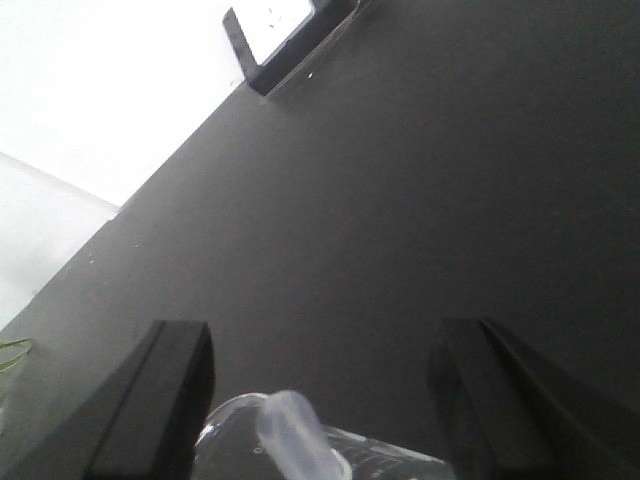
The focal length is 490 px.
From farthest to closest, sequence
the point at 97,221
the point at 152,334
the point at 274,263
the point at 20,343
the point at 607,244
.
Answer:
1. the point at 97,221
2. the point at 20,343
3. the point at 274,263
4. the point at 607,244
5. the point at 152,334

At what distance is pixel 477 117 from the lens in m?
0.283

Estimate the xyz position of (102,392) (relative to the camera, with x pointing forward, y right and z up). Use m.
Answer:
(0.087, -0.038, -0.029)

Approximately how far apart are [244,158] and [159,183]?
29.3cm

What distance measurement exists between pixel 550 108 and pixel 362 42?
239mm

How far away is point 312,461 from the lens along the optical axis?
151mm

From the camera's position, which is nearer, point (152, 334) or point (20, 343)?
point (152, 334)

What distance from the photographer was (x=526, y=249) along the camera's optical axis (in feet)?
0.713

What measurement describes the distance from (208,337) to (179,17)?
0.581 meters

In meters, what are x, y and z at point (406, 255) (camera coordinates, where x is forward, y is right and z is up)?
(0.275, 0.048, -0.017)

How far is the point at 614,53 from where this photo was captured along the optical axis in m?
0.230

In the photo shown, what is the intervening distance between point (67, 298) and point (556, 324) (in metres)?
0.766

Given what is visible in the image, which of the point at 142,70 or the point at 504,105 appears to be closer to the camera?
the point at 504,105

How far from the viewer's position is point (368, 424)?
23.8cm

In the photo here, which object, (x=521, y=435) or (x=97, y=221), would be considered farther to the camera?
(x=97, y=221)

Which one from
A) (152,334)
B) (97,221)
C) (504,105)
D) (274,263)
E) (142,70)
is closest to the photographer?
(152,334)

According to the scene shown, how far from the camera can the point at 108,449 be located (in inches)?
2.83

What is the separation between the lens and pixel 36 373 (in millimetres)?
658

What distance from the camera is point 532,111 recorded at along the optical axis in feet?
0.829

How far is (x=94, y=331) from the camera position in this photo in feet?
1.979

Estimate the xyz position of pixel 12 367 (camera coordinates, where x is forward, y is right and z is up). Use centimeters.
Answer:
(75.1, -46.6, -21.7)

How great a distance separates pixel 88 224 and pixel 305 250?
0.710 metres

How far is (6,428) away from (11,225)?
43.3 cm
